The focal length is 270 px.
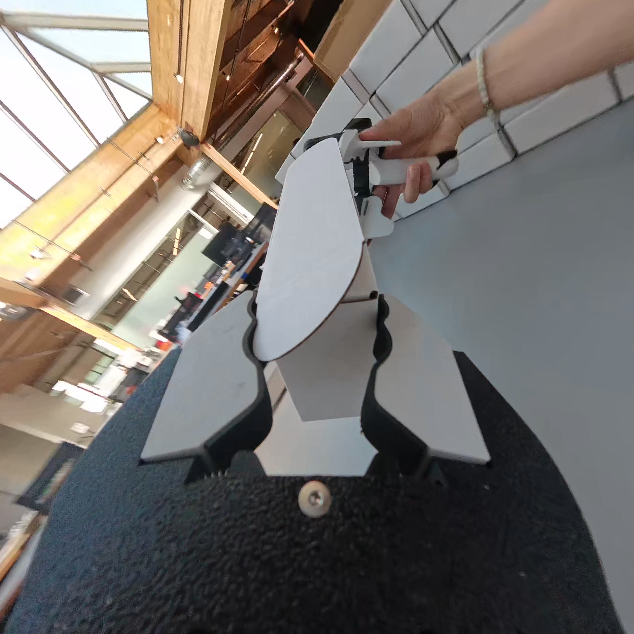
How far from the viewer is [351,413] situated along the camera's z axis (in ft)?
0.51

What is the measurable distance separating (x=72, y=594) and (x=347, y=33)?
98.3cm

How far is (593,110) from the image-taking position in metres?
0.34

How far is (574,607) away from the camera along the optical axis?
4.0cm

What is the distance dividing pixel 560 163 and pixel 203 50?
6124 millimetres

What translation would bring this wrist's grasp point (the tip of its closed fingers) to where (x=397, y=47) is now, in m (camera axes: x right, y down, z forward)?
(0.111, -0.361, 0.225)

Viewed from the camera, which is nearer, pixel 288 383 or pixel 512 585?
pixel 512 585

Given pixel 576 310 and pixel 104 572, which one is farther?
pixel 576 310

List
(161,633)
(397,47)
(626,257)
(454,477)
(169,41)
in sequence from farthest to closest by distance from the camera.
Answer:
(169,41) → (397,47) → (626,257) → (454,477) → (161,633)

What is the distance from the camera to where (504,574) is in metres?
0.04

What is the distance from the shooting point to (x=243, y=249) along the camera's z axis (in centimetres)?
404.4

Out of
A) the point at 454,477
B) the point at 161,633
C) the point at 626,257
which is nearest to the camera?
the point at 161,633

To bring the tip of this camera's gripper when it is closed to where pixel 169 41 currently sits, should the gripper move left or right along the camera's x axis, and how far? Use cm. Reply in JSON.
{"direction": "left", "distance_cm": 248.4}

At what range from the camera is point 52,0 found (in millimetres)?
3797

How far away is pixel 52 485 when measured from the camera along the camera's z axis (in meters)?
1.92

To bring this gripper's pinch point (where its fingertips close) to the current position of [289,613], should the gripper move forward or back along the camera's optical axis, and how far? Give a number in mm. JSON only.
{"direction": "back", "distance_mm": 106}

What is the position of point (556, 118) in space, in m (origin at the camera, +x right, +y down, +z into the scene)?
(0.322, -0.267, 0.358)

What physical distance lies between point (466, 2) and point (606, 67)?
184mm

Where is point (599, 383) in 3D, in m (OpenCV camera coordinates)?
(0.204, 0.048, 0.192)

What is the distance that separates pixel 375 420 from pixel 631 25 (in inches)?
14.60

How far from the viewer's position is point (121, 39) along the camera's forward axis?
464.0cm

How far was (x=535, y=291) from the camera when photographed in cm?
26.9

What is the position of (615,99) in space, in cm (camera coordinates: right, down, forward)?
(36.0, -26.3, 32.1)

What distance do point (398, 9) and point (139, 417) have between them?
51.3cm

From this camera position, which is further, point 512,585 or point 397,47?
point 397,47

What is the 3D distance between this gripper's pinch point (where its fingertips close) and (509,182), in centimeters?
43.1

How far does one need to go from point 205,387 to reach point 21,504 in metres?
2.97
